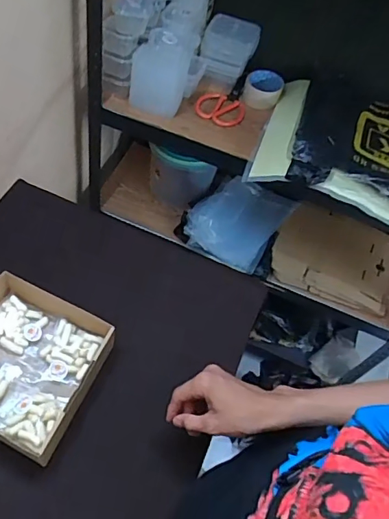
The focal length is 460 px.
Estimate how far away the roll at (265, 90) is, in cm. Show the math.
Edge pixels: (242, 88), (283, 88)
Physical span ≈ 9.4 cm
Span in the image = 283 - 242 = 41 px
Distance from the camera = focal length × physical span / span in the image = 460 × 9.4 / 41 = 105.5 cm
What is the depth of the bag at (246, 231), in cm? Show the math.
Edge pixels: (187, 211), (266, 250)
Physical span ≈ 23.7 cm
Span in the image = √((266 - 187)² + (250 - 211)²) = 88 px
Distance from the camera = focal length × physical span / span in the image = 460 × 23.7 / 88 = 123.9 cm
